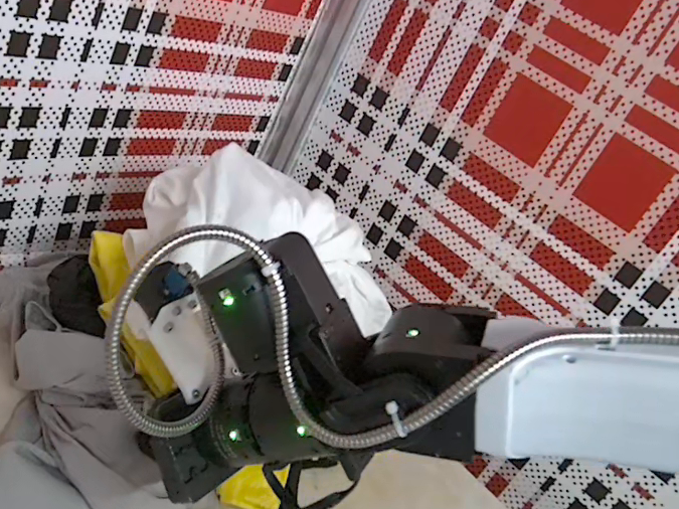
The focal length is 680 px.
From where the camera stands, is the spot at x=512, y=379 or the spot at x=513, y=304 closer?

The spot at x=512, y=379

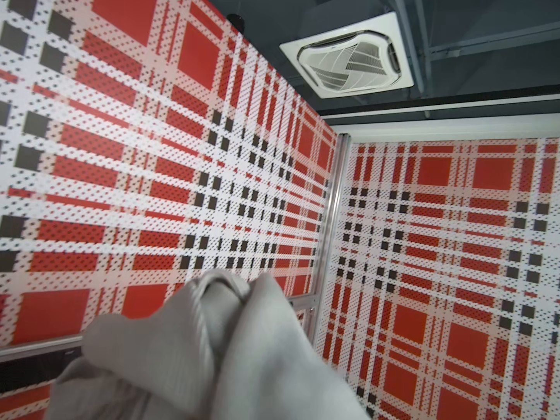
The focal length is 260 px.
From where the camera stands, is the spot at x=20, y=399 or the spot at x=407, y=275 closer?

The spot at x=20, y=399

